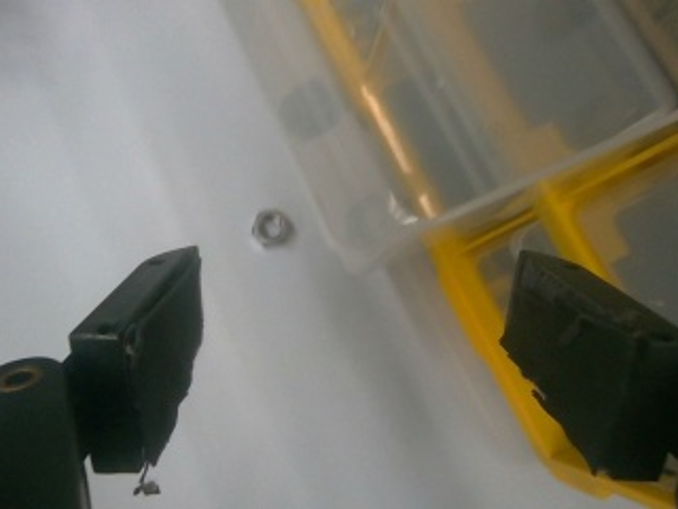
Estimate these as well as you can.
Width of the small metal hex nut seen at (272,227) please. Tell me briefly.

Around 25 millimeters, I'd say.

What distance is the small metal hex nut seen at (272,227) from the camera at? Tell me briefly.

288 millimeters.

